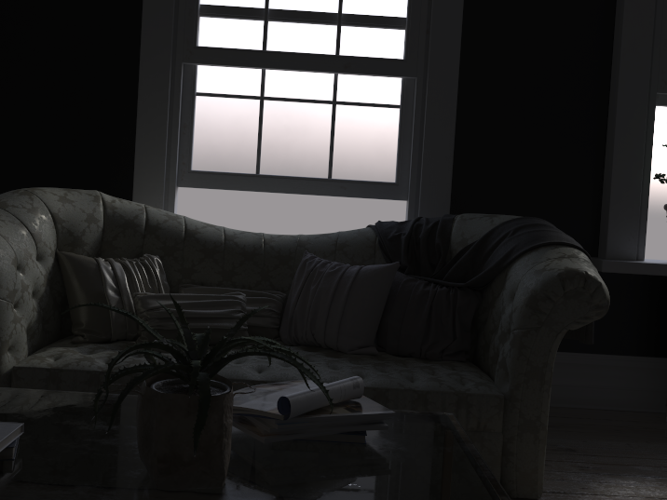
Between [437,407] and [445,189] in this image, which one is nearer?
[437,407]

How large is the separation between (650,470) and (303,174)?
2430 millimetres

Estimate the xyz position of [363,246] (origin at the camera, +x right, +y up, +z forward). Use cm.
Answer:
(16, 2, 429)

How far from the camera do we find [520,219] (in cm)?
396

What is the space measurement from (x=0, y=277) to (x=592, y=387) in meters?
3.43

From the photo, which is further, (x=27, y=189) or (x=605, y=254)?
(x=605, y=254)

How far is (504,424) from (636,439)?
1.39m

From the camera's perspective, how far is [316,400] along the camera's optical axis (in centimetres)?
196

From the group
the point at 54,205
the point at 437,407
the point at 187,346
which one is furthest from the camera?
the point at 54,205

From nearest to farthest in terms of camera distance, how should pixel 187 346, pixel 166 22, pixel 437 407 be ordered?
pixel 187 346, pixel 437 407, pixel 166 22

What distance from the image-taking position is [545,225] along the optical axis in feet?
12.6

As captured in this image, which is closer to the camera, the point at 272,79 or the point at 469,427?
the point at 469,427

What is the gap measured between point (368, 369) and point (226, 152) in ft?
6.22

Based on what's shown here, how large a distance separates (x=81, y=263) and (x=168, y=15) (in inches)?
65.1

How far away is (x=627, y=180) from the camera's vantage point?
15.8 feet

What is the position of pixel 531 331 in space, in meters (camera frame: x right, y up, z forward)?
(0.79, -0.32, 3.32)

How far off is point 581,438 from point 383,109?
7.00ft

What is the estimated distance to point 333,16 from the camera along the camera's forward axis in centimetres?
478

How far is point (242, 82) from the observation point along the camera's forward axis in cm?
484

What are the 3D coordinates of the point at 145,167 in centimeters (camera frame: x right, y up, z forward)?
(-108, 48, 475)

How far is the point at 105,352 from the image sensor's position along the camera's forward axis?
138 inches

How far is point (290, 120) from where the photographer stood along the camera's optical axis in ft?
16.0

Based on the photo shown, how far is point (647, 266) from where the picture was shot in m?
4.70
